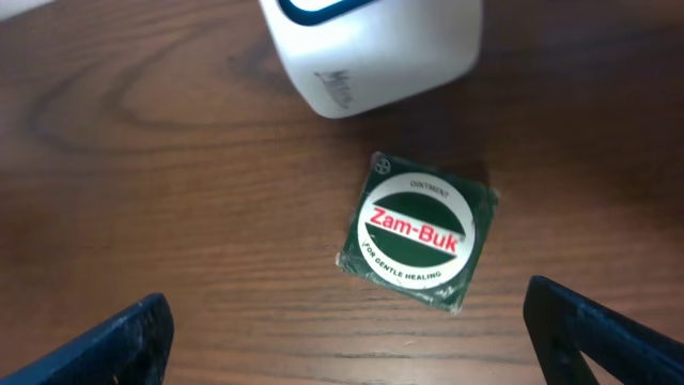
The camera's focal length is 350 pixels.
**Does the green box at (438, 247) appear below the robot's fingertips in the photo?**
nope

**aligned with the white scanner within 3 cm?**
nope

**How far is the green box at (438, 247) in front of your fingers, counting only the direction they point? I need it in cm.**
7.2

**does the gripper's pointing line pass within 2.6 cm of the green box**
nope

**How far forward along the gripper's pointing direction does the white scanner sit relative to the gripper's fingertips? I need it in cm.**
8.4

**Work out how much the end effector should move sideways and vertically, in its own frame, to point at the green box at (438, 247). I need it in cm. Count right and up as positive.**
[4.9, -2.5]

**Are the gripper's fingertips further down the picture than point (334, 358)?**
nope

